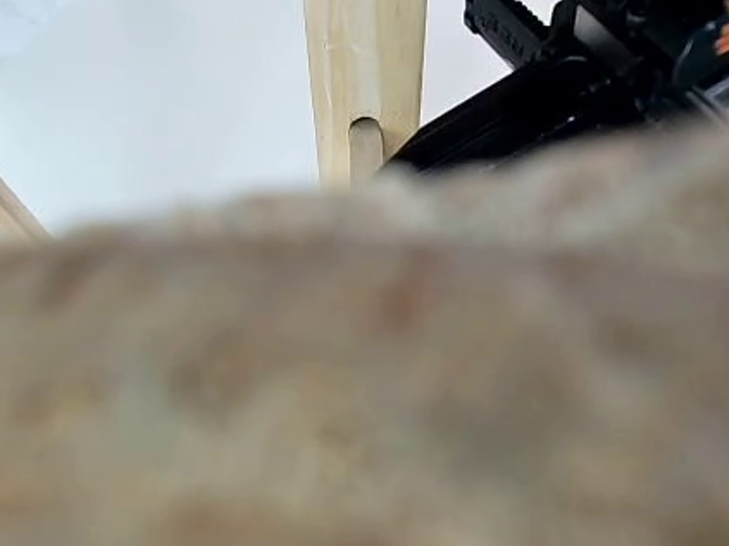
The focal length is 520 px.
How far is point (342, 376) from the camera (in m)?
0.072
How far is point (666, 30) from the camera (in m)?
0.126
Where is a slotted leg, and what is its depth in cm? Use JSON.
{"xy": [366, 26], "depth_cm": 13.4}
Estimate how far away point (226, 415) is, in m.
0.070
